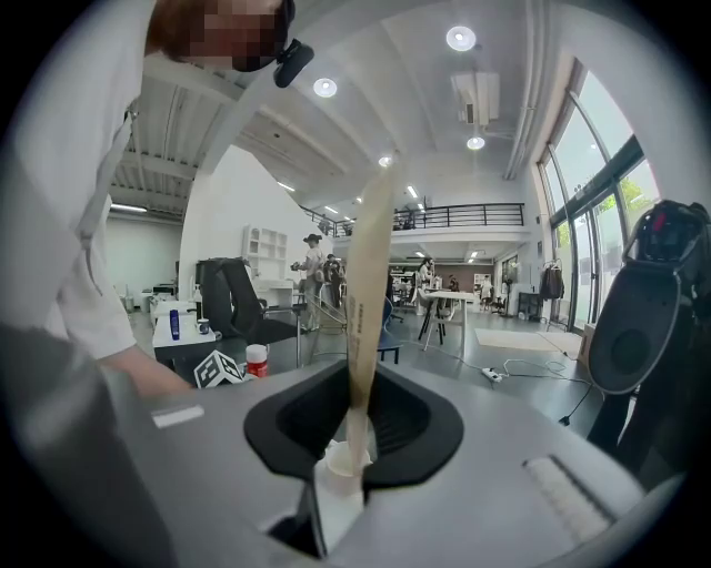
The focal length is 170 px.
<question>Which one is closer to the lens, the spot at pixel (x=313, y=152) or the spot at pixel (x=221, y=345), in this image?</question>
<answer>spot at pixel (x=221, y=345)</answer>
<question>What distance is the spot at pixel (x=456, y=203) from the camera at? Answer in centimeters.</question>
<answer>528</answer>
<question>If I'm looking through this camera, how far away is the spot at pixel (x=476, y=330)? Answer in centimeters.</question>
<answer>287</answer>
